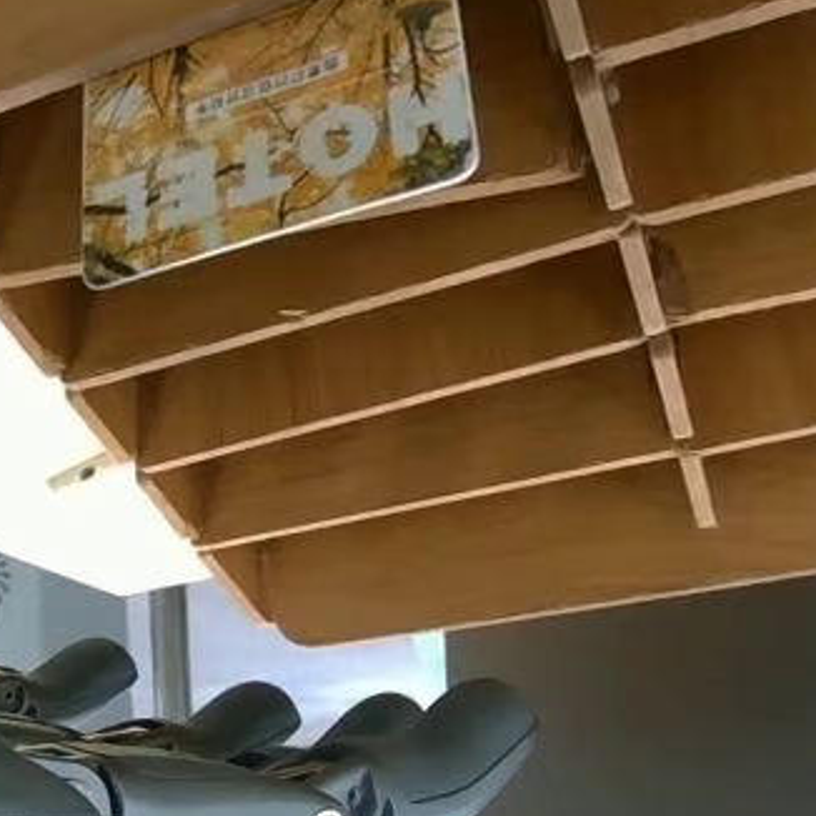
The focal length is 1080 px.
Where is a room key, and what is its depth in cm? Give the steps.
Location: (284, 116)
Opposite edges: (80, 179), (466, 62)
Apparent size = sqrt((466 - 80)**2 + (179 - 62)**2) = 403 px
Actual size ~ 5.5 cm
Depth = focal length * actual size / apparent size = 1080 * 5.5 / 403 = 14.7 cm
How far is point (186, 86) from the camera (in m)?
0.148
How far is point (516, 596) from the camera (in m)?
0.225
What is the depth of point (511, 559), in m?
0.227
